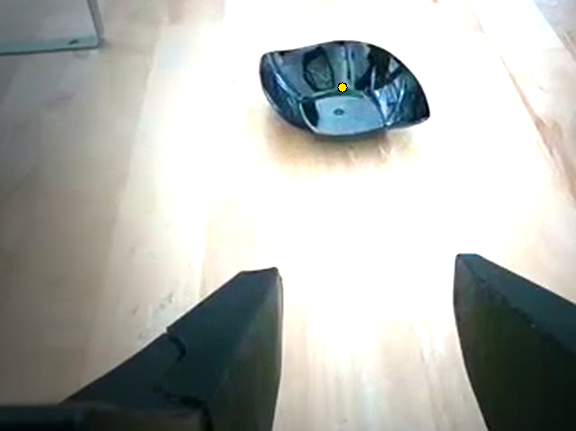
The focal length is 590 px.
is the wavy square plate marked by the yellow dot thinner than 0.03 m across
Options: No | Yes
No
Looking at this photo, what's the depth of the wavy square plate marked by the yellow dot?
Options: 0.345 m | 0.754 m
0.345 m
